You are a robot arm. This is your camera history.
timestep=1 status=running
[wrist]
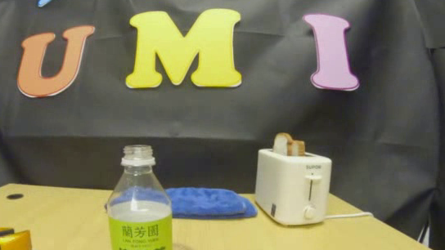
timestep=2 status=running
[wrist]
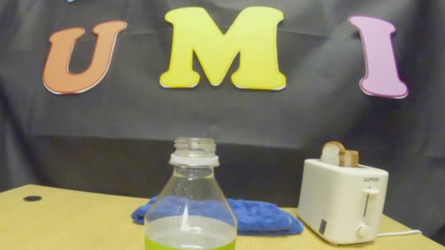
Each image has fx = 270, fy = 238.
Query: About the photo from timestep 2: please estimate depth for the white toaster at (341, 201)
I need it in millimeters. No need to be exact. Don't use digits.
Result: Four hundred fourteen millimetres
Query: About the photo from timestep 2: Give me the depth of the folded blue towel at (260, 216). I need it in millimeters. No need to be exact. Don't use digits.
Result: Five hundred seven millimetres
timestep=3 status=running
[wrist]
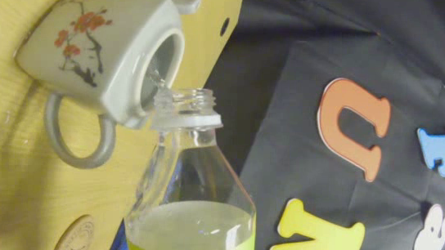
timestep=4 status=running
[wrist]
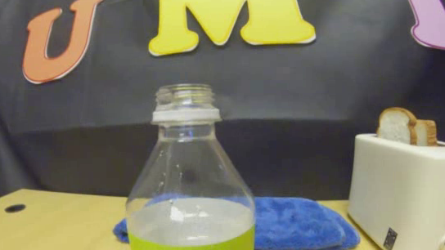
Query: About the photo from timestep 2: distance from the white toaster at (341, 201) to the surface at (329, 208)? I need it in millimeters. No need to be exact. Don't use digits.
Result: Thirty-four millimetres
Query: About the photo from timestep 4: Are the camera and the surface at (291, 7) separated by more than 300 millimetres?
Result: Yes
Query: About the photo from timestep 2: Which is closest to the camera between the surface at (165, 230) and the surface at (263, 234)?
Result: The surface at (165, 230)
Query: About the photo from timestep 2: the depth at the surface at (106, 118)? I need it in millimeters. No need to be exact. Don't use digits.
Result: Seven hundred thirty-six millimetres
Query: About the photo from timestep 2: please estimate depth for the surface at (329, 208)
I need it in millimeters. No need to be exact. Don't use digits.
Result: Four hundred thirty-five millimetres
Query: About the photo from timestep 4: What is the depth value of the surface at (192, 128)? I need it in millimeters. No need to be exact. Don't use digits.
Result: One hundred eight millimetres
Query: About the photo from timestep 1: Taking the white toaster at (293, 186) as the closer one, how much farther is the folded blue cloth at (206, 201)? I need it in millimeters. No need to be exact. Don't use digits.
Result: Ninety-two millimetres
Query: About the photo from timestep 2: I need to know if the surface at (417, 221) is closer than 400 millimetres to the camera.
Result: No
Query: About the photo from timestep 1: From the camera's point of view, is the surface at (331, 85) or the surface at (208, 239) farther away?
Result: The surface at (331, 85)
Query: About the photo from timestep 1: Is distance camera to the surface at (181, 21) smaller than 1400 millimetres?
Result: Yes
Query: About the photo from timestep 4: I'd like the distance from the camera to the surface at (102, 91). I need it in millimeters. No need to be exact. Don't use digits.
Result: Five hundred sixty-nine millimetres
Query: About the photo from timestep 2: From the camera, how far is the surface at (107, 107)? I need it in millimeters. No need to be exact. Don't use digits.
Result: Seven hundred forty-two millimetres
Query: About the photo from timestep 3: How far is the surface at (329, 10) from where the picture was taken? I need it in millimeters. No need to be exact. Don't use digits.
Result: Nine hundred twenty-four millimetres
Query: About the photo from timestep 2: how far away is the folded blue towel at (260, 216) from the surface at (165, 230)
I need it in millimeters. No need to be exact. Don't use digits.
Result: Four hundred ten millimetres
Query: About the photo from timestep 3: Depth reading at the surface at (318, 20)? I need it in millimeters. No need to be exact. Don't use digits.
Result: Nine hundred twenty-one millimetres
